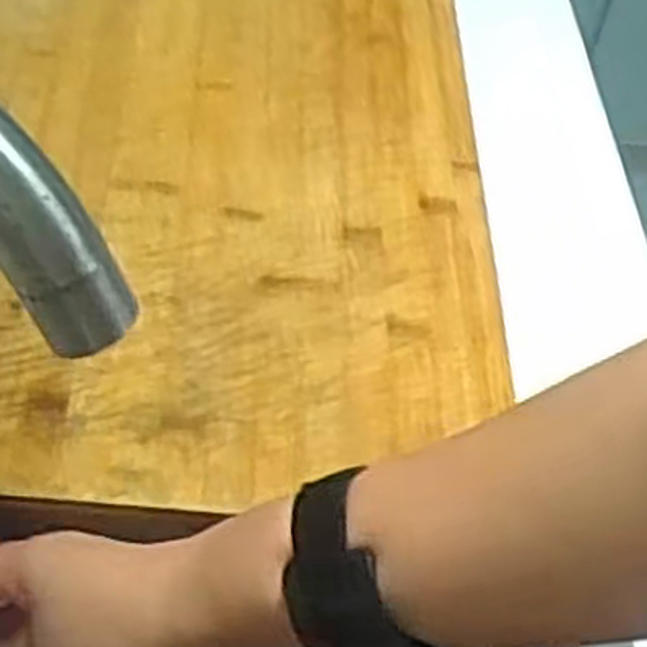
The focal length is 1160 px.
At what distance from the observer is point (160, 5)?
0.775 m

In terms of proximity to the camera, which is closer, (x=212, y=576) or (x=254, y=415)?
(x=212, y=576)

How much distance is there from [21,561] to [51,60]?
366mm

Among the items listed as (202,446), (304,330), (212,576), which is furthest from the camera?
(304,330)

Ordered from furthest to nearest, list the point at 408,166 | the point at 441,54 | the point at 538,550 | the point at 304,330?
1. the point at 441,54
2. the point at 408,166
3. the point at 304,330
4. the point at 538,550

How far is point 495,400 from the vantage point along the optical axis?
0.571m

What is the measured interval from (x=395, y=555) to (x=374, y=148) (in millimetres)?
356

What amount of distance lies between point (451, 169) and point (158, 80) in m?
0.191

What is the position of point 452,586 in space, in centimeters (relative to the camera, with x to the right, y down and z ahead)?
(4.2, 8.6, 38.7)

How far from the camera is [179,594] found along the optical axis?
429 mm

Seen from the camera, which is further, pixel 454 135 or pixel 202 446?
pixel 454 135

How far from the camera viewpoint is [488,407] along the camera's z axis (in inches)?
22.33

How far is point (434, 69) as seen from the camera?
75.1 centimetres

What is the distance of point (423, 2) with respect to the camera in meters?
0.812

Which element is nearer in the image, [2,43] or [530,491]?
[530,491]

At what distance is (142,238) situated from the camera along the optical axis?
62.1 cm

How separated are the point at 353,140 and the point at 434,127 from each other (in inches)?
2.01

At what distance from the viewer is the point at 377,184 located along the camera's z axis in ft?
2.216

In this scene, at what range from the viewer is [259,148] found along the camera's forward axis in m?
0.689

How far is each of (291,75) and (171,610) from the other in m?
0.408

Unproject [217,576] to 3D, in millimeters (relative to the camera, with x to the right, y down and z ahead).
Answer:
(-39, 93, 424)

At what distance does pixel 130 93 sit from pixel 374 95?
0.152 m

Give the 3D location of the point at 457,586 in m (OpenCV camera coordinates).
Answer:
(0.043, 0.086, 0.386)
